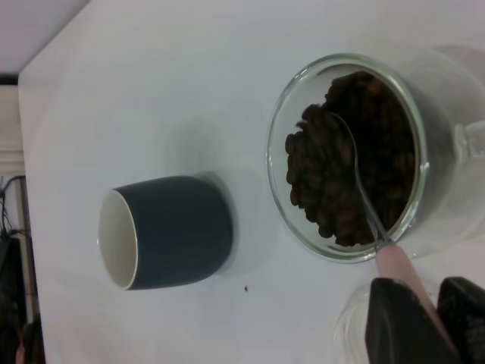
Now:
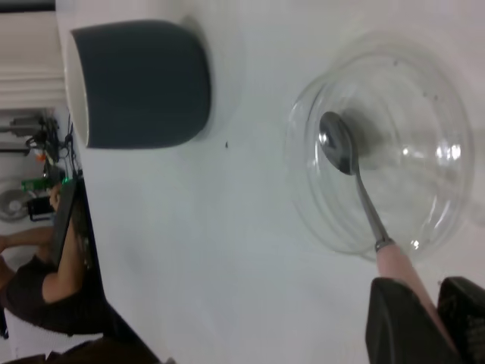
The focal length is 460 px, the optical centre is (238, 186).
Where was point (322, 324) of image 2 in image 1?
out of view
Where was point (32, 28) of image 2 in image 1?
out of view
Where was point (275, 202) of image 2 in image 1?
[296, 350]
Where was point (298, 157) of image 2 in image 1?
[326, 323]
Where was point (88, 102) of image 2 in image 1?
[139, 259]
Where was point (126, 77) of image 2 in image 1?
[171, 235]
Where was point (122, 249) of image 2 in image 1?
[83, 337]
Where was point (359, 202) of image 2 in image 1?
out of view
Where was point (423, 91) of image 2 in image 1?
hidden
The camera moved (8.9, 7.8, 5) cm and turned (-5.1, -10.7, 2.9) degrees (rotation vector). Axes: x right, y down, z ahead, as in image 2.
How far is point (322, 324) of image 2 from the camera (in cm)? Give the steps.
Match in image 1: out of view, so can't triangulate
Depth by eye ~ 26.6 cm
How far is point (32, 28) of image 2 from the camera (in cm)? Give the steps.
Match in image 1: out of view, so can't triangulate
Depth by eye ~ 90.0 cm
